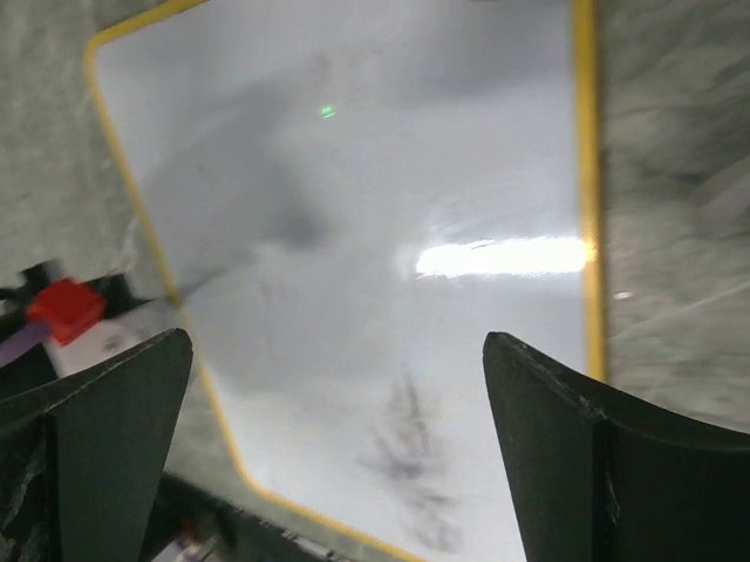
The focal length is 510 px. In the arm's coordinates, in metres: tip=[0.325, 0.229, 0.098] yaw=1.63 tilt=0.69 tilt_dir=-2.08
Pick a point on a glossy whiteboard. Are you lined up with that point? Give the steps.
Glossy whiteboard: at (346, 135)
Going straight down, the gripper lands at: (464, 237)
Error right in the image: about -0.059 m
Error up in the image: about 0.034 m
Image right, in the arm's axes = (cos(yaw), sin(yaw)) = (cos(1.63), sin(1.63)) = (-0.059, 0.998)
Image up, in the arm's axes = (-sin(yaw), cos(yaw)) = (-0.998, -0.059)
Move = error right * image right + error up * image up = -0.059 * (-0.059, 0.998) + 0.034 * (-0.998, -0.059) = (-0.030, -0.061) m
Target = tip + move = (0.325, 0.229) + (-0.030, -0.061) = (0.295, 0.168) m
Distance to move = sqrt((-0.030)^2 + (-0.061)^2) = 0.068 m
Lined up (within 0.02 m)? 0.068 >= 0.02, so no
